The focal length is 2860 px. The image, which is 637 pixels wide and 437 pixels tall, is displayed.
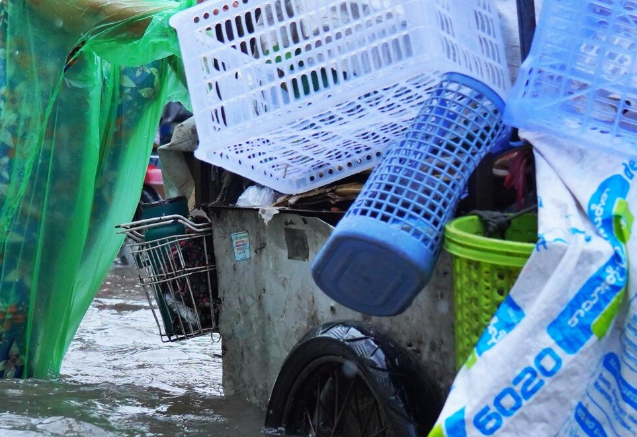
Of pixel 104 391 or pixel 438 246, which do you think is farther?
pixel 104 391

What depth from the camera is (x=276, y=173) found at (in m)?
7.28

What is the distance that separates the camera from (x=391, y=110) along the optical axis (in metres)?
6.72

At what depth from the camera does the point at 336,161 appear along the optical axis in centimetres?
721

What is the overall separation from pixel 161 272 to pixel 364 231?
2.34 meters

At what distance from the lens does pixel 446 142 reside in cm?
629

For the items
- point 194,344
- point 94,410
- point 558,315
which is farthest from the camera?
point 194,344

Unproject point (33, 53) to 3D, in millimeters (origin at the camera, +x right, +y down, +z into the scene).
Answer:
(-839, -487, 8434)

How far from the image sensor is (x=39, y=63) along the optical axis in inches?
332

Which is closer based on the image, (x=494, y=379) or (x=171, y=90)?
(x=494, y=379)

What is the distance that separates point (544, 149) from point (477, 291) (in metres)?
0.35

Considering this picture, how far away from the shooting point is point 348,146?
7037mm

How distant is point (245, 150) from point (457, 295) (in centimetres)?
97

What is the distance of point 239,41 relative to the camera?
6.66 metres

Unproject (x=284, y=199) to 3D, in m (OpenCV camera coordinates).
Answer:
(-0.09, -0.05, 7.55)

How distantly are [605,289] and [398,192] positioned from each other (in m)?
0.75

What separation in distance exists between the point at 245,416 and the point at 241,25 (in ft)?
4.25

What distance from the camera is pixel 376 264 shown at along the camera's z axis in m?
6.11

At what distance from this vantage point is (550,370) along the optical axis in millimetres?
5648

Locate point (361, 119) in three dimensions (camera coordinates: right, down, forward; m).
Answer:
(0.10, -0.23, 6.72)

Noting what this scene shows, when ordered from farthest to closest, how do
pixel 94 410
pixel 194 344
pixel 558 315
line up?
pixel 194 344 → pixel 94 410 → pixel 558 315

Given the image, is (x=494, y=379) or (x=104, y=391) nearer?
(x=494, y=379)

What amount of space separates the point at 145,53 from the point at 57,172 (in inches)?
44.9
